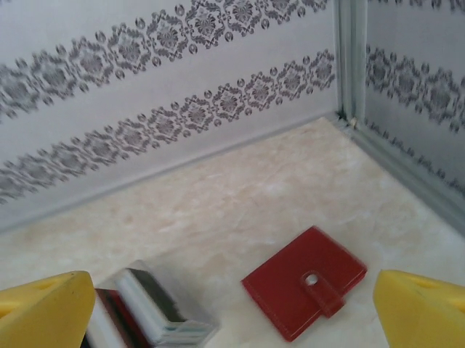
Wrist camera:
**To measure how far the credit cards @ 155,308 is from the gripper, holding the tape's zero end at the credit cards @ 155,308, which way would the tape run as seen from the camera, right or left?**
Right

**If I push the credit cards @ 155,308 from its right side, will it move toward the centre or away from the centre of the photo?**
Away from the centre

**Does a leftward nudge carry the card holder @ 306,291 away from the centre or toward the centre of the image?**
Toward the centre

